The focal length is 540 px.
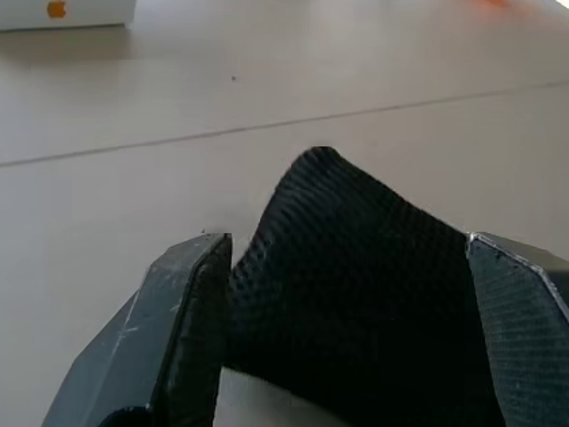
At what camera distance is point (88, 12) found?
10.96 inches

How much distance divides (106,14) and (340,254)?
0.20m

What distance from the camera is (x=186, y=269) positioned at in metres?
0.08

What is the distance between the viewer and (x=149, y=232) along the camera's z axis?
0.634 ft

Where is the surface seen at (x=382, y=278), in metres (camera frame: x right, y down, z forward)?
(0.030, 0.020, 0.164)

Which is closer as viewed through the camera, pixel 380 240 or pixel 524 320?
pixel 524 320

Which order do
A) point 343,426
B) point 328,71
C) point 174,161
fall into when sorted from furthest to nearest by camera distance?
1. point 328,71
2. point 174,161
3. point 343,426

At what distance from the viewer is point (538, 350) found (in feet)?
0.24

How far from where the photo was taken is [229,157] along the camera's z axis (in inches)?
9.52

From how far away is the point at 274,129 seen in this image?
27.0 centimetres

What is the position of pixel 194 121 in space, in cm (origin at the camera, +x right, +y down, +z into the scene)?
(-4.2, -4.3, 25.3)

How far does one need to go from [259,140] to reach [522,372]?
196 millimetres

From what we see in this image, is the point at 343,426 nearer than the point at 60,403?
No

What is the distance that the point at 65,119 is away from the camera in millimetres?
224

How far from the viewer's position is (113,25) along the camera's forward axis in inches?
11.54

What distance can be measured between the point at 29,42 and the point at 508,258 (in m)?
0.25

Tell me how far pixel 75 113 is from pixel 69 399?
0.19m

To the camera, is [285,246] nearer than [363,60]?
Yes

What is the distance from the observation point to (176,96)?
10.35 inches

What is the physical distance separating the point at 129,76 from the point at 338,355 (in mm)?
177

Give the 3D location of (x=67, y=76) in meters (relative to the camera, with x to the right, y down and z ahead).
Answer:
(-0.099, -0.063, 0.246)

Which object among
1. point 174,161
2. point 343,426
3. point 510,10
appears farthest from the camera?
point 510,10

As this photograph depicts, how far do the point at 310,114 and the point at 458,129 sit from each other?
10.7 cm
